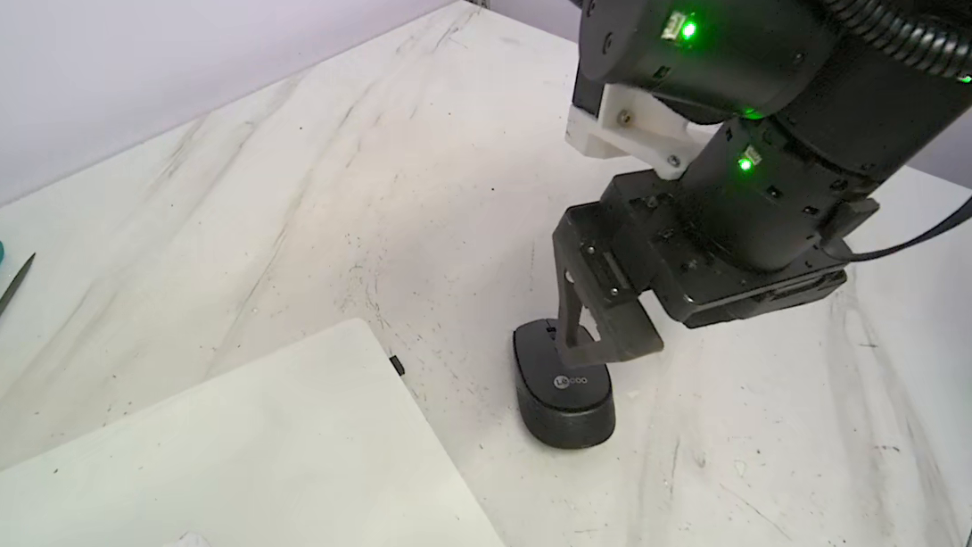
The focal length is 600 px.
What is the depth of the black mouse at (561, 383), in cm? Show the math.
True span ≈ 5.8 cm
Opposite edges: (516, 389), (609, 377)
Apparent span = √((609 − 516)² + (389 − 377)²) = 94 px
Depth = focal length × true span ÷ apparent span = 600 × 5.8 ÷ 94 = 37.0 cm
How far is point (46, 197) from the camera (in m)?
0.56
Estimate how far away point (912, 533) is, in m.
0.34
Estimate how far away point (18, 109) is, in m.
0.56
